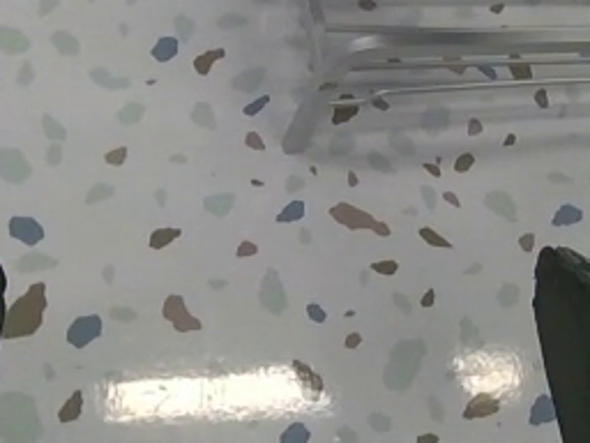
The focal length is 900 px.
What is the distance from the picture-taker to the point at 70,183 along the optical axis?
40.9 centimetres

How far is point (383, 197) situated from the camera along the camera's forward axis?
44.6 centimetres

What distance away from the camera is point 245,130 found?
0.44 meters

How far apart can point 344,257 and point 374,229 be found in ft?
0.07

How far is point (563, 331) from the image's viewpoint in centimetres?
13.3

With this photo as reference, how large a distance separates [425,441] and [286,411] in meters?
0.06

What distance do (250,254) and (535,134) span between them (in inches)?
6.88

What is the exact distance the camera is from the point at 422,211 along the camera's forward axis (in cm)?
44.9

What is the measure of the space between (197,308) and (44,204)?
82mm

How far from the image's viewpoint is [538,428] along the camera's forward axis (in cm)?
42.2

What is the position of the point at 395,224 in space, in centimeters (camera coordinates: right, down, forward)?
(4.9, 0.1, 44.2)

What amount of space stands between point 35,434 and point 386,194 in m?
0.19

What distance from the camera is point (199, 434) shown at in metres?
0.39

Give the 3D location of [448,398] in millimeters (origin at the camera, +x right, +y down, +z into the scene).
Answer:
(70, 79, 417)

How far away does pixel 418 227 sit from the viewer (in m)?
0.45

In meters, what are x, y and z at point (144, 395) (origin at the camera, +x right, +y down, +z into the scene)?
(-0.062, 0.071, 0.385)

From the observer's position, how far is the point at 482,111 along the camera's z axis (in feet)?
1.57
